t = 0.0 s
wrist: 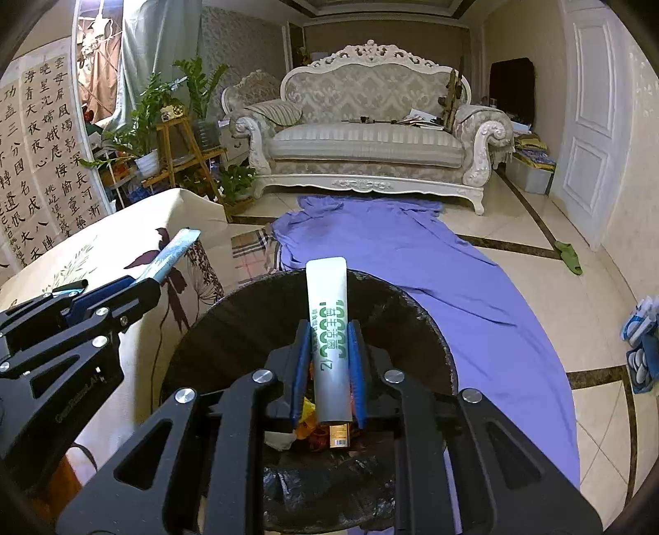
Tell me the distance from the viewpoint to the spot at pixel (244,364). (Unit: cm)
28.8 centimeters
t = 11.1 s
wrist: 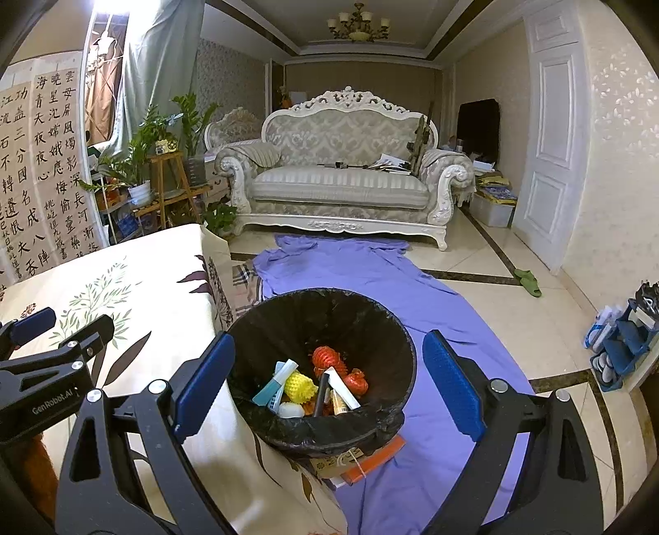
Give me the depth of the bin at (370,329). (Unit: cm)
40.9 centimeters
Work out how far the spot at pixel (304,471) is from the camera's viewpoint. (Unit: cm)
28.8 centimeters
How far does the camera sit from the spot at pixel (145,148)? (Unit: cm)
108.6 centimeters
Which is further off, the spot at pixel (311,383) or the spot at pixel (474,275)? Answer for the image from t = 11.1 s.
The spot at pixel (474,275)
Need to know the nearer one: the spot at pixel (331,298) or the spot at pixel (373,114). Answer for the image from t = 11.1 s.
The spot at pixel (331,298)
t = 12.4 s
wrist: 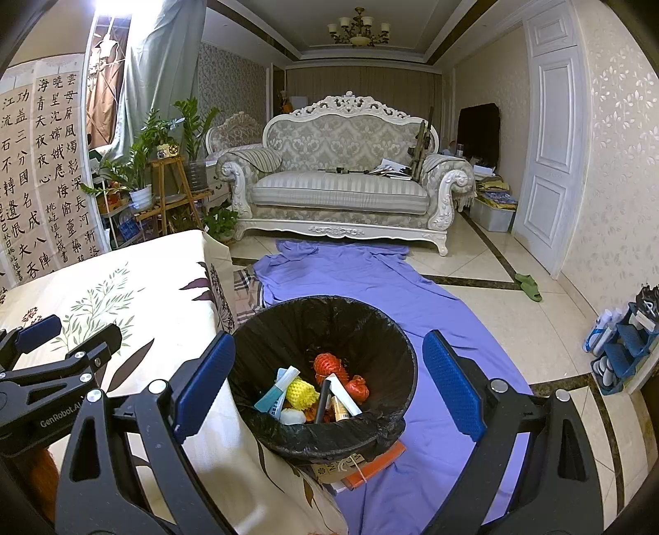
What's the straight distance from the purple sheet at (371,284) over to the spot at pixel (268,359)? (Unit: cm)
108.6 centimeters
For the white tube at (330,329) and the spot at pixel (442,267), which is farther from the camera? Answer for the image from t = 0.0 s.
The spot at pixel (442,267)
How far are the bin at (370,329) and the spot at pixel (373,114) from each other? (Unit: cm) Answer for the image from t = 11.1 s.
223.0 centimeters
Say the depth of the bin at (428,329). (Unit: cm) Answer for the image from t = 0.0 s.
22.2 centimeters
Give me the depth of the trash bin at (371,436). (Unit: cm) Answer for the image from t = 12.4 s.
22.8 centimeters
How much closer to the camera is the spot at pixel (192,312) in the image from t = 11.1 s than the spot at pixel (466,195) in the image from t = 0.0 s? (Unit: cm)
114.0 centimeters
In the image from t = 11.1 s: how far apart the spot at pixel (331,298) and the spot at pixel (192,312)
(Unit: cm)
23.3 centimeters
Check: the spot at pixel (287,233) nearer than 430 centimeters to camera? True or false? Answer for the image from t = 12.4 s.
True
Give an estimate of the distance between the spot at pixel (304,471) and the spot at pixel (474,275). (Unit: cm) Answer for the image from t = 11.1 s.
156.5 centimeters
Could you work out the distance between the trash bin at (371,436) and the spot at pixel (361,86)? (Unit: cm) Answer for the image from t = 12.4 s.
582.5 centimeters
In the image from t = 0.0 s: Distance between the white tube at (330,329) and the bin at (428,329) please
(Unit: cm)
14.4 centimeters
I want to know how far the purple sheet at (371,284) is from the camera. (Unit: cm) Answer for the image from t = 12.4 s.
143.2 centimeters
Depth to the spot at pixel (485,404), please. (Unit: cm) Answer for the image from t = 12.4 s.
6.3 centimeters
